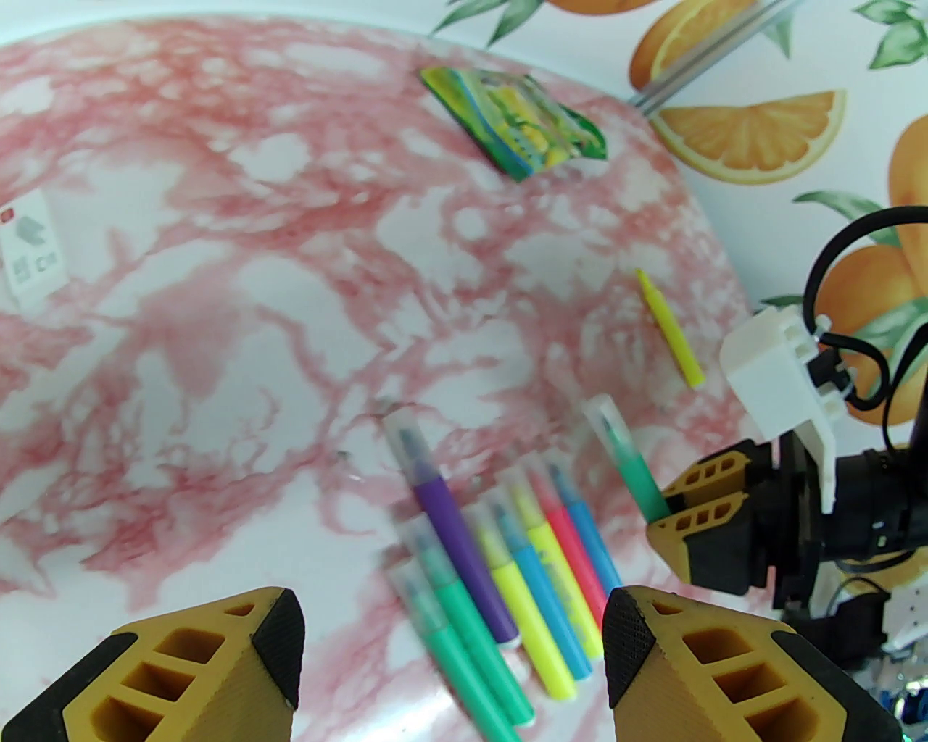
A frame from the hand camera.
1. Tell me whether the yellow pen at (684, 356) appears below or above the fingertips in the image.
above
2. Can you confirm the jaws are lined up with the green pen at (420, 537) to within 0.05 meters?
no
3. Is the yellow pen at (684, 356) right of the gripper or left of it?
right
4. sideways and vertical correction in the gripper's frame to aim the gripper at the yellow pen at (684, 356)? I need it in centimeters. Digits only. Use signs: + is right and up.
22.4, -8.5
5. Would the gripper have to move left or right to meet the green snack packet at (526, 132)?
right
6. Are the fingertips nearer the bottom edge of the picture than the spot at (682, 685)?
no
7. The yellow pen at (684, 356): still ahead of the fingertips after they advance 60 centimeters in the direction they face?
no
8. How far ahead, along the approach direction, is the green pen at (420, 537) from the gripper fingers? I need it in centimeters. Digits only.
9.8
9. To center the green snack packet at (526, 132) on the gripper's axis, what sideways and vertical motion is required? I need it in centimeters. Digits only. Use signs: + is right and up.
8.1, 9.2
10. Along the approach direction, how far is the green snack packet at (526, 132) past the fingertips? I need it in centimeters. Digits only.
34.1
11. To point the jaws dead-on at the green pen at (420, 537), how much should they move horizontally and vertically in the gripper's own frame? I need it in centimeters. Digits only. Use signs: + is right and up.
-0.4, -8.3
